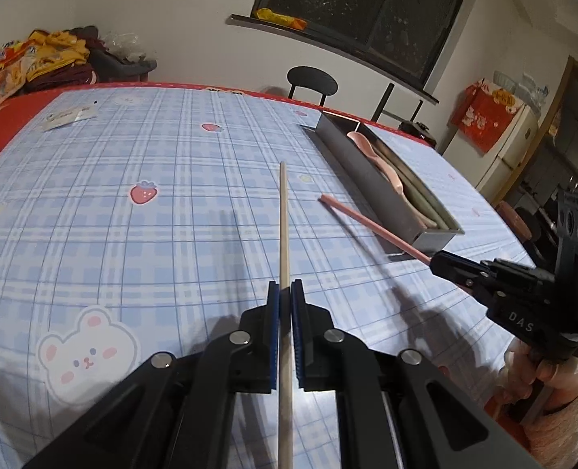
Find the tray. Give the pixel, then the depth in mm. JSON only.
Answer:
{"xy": [368, 171], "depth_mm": 281}

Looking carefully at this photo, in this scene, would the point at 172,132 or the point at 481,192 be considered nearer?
the point at 172,132

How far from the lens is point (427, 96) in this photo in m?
1.41

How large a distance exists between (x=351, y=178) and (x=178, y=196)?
0.717ft

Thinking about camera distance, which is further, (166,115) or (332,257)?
(166,115)

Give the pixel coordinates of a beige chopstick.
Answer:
(284, 220)

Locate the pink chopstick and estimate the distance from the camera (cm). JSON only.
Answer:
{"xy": [368, 222], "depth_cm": 23.6}

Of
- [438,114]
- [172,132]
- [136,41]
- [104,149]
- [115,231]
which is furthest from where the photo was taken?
[438,114]

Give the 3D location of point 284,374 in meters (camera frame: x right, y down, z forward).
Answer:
(-0.001, 0.054, 0.086)

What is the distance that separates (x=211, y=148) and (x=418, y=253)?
0.24 meters

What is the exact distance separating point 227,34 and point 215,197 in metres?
1.11

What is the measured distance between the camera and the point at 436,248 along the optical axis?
25.6 cm

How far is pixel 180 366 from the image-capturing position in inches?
2.59

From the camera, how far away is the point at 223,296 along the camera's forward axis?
148mm

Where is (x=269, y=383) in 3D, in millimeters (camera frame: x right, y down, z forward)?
(-6, 45, 66)

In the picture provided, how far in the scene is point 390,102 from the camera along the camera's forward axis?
55.00 inches

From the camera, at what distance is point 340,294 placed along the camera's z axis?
180 millimetres

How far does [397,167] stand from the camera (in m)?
0.34

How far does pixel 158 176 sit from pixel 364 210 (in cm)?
21.8

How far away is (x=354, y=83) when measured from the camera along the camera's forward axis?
1236 millimetres
